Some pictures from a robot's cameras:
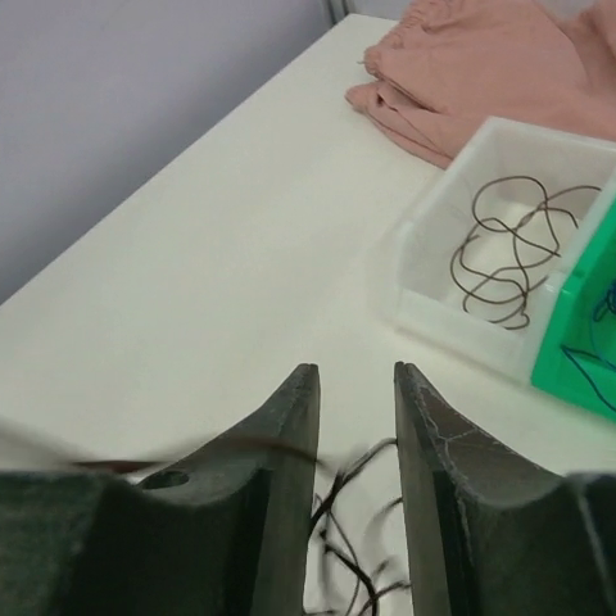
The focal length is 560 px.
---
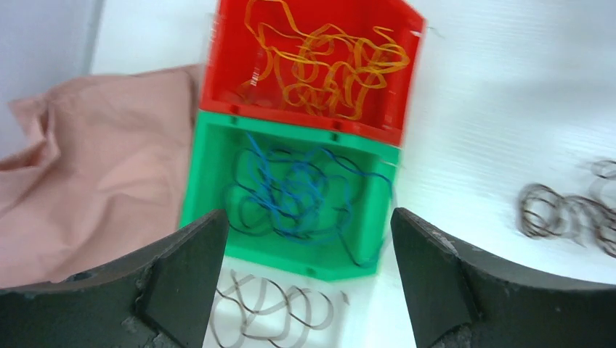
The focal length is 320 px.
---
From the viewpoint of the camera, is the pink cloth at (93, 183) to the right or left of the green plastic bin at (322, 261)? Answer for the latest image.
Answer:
Left.
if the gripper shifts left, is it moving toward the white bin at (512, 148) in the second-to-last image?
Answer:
No.
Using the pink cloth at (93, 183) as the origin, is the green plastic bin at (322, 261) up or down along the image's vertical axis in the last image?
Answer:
Down.
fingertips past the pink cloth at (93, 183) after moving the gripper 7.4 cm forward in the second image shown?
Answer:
No.
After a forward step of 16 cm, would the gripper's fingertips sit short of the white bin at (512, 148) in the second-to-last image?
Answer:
Yes.
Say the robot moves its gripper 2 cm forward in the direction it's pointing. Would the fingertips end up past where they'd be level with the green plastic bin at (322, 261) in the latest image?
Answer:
No.
